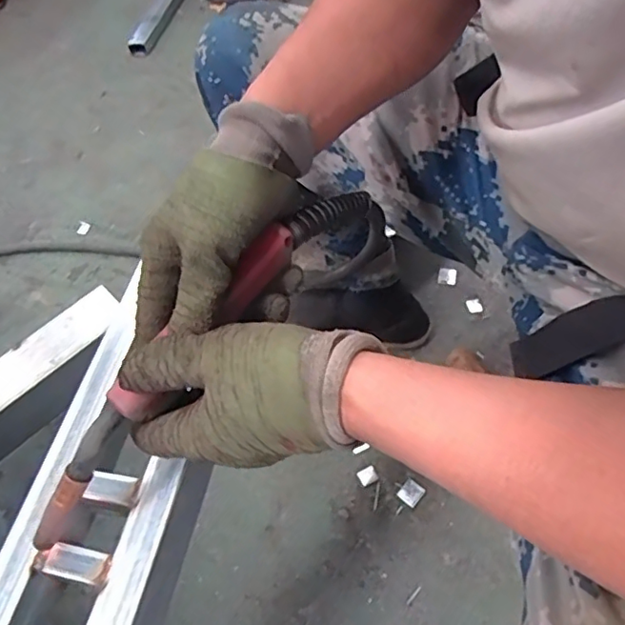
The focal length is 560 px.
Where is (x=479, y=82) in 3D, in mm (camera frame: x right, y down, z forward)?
(144, -198, 484)

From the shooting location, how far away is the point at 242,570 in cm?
68.7

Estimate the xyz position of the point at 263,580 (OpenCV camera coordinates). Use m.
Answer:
(-0.059, 0.323, 0.678)

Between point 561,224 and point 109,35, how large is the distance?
145.0cm

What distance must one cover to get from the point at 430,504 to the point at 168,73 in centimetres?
113.5

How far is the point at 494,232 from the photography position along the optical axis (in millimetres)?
470

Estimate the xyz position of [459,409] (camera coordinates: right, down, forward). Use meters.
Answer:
(0.064, 0.042, 0.244)

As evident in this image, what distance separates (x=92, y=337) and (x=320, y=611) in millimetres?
436

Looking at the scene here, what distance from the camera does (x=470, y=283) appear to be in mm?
874

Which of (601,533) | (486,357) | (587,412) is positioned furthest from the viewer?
(486,357)

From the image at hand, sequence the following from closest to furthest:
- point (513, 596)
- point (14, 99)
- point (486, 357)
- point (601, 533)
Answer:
point (601, 533), point (513, 596), point (486, 357), point (14, 99)

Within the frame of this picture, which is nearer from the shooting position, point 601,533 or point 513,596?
point 601,533

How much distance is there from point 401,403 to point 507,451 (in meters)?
0.05

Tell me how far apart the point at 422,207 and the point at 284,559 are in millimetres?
455

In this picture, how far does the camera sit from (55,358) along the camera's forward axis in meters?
0.71

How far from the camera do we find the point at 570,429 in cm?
22.2

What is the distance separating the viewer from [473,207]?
49.1 centimetres

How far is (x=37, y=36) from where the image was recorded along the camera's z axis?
150.0 cm

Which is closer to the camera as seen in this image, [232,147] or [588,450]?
[588,450]

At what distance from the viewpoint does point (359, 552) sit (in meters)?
0.68

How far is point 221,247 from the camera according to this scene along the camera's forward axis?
321 millimetres

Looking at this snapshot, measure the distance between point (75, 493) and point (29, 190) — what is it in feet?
3.27
